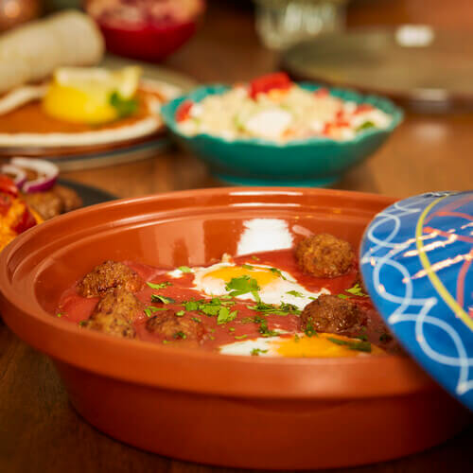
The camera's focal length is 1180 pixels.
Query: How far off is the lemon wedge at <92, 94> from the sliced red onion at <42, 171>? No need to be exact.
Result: 9 inches
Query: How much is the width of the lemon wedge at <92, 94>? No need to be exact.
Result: 2 inches
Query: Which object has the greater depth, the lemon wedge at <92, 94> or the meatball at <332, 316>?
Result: The lemon wedge
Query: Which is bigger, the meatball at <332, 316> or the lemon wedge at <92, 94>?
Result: The lemon wedge
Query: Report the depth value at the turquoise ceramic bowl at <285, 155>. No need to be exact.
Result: 32 inches
